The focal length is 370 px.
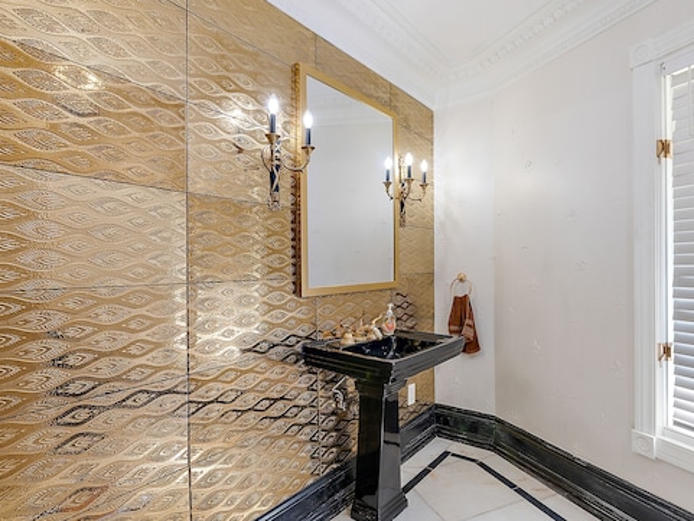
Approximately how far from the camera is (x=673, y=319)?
161cm

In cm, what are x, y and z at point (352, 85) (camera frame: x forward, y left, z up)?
(230, -5, 107)

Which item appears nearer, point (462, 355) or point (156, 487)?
point (156, 487)

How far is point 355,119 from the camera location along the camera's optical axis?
2278 millimetres

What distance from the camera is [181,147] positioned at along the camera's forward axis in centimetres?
154

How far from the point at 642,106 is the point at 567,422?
69.6 inches

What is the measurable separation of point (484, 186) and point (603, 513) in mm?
2106

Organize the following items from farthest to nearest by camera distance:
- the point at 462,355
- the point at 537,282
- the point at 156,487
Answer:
1. the point at 462,355
2. the point at 537,282
3. the point at 156,487

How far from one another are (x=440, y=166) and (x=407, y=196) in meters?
0.55

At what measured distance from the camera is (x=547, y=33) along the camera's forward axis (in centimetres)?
220

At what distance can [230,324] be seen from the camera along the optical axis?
167 centimetres

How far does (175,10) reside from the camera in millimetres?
1527

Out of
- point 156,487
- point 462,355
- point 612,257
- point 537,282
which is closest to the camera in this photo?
point 156,487

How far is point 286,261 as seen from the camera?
1905 mm

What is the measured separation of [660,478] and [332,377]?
5.48ft

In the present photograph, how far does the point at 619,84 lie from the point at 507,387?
198 centimetres

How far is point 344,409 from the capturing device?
6.99 ft

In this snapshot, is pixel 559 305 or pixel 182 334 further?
pixel 559 305

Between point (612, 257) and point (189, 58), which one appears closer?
point (189, 58)

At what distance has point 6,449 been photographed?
3.85 feet

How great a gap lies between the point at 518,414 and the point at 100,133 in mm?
2724

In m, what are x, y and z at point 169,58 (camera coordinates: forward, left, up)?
(1.51, 0.67, 0.77)

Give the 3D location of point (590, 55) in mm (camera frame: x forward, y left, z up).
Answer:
(2000, -1387, 1160)
